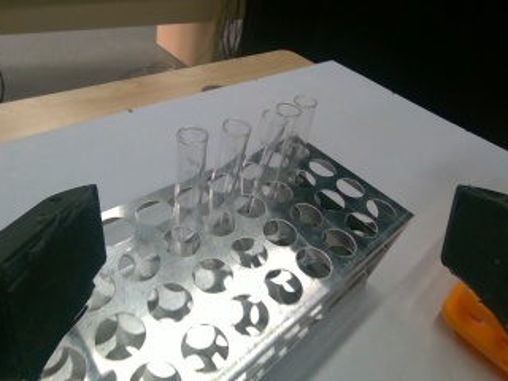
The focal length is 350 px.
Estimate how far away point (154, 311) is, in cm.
14.2
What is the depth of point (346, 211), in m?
0.21
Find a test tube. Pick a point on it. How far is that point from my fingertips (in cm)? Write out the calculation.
Where the fingertips would meet: at (265, 213), depth ≈ 11.4 cm
Test tube: at (192, 189), depth ≈ 19.8 cm
Ahead = object depth − fingertip depth = 19.8 − 11.4 = 8.4 cm
Right of the fingertips ≈ -3.4 cm
Down from the fingertips ≈ -0.8 cm
Distance = √(ahead² + right² + down²) = √(8.4² + (-3.4)² + (-0.8)²) = 9.1 cm
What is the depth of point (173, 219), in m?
0.18
